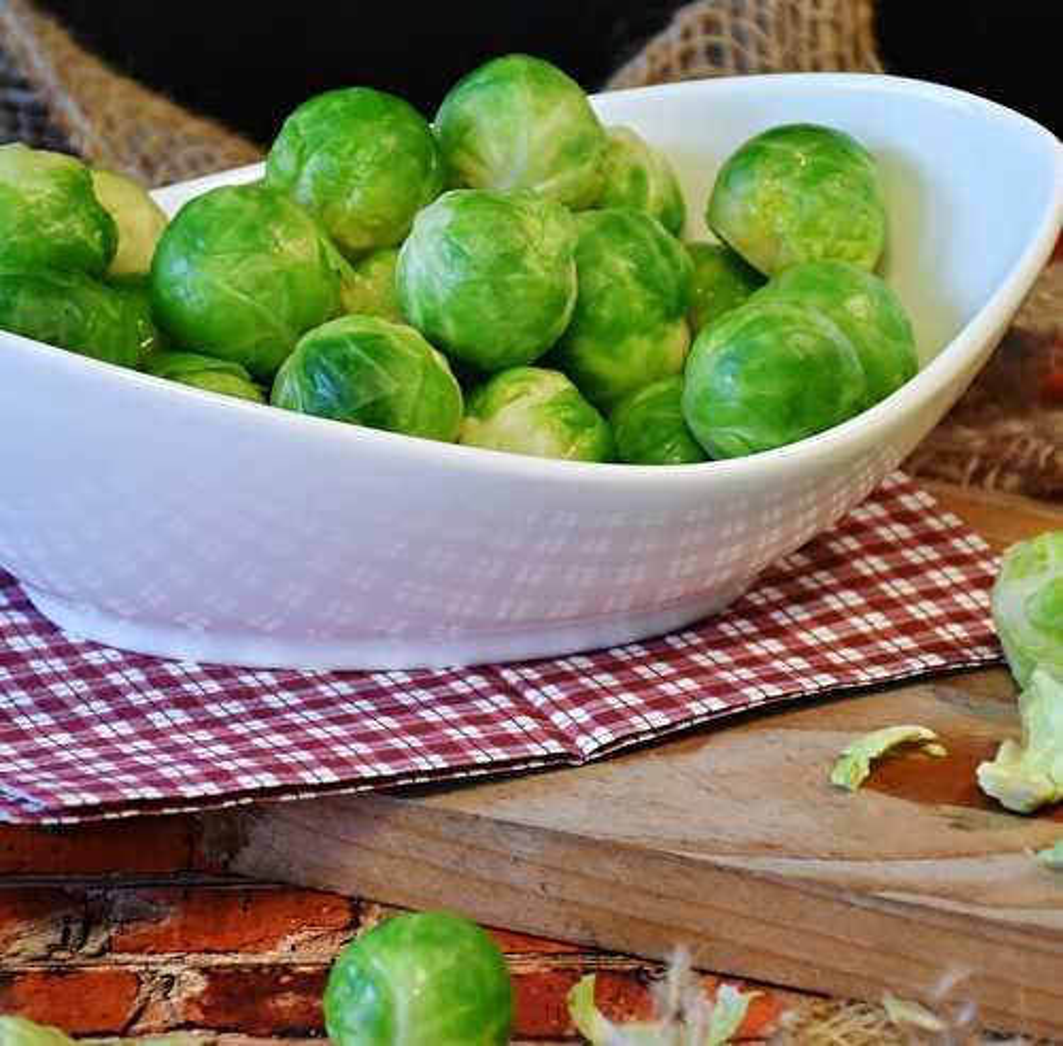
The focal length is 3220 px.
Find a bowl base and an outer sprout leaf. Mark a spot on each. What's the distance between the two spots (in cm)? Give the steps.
Bowl base: pixel (362, 643), depth ≈ 61.0 cm
Outer sprout leaf: pixel (874, 749), depth ≈ 58.7 cm
Offset across the image ≈ 9.6 cm
Depth offset = 61.0 - 58.7 = 2.3 cm
Total distance = √(offset across the image² + depth offset²) = √(9.6² + 2.3²) = 9.9 cm
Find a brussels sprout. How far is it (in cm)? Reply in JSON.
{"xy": [243, 277], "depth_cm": 61.2}
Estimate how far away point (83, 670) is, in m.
0.618
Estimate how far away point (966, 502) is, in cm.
70.4
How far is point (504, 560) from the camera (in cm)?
58.6
